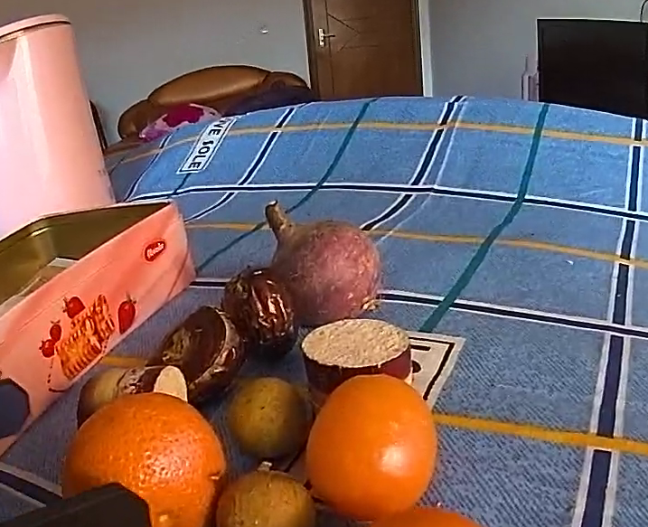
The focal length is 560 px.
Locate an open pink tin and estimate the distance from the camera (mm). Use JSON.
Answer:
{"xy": [39, 312], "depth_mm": 224}

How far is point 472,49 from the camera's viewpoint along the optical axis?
3389 millimetres

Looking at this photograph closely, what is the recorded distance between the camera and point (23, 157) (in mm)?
449

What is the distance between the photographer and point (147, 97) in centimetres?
418.8

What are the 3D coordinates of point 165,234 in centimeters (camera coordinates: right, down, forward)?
(-8.6, -1.9, 29.8)

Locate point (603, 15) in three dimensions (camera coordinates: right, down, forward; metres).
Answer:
(0.989, -1.039, 1.815)

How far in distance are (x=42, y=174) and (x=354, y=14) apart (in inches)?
167.86

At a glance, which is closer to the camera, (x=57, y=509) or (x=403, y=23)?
(x=57, y=509)

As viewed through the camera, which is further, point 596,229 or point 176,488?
point 596,229

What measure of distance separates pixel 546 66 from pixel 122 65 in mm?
3306

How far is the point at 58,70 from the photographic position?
0.450m

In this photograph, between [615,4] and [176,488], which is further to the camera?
[615,4]

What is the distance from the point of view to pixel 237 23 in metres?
4.102

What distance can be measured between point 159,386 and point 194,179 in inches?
15.05

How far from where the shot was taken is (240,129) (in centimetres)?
54.7

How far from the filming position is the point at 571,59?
1.794m

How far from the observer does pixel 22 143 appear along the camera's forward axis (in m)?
0.444

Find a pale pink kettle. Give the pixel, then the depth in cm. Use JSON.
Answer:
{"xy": [30, 122], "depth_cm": 44.1}

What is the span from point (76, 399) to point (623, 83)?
1.748m
